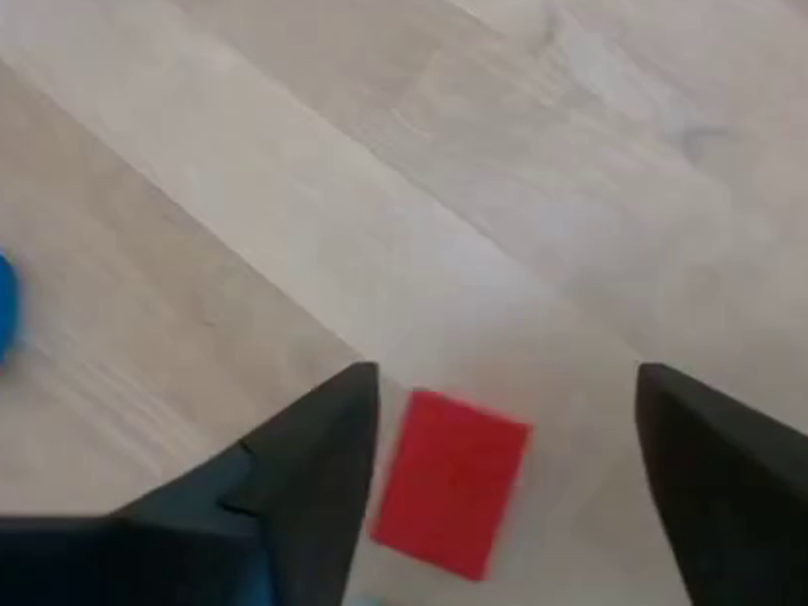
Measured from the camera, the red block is 15 cm away.
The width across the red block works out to 3 cm.
